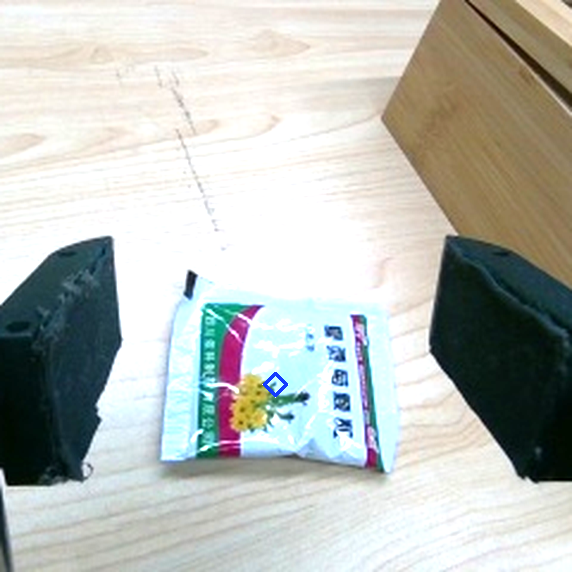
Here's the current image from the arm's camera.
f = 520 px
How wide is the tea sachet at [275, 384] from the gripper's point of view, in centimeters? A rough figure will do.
8 cm
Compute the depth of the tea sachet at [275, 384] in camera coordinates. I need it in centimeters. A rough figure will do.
18 cm
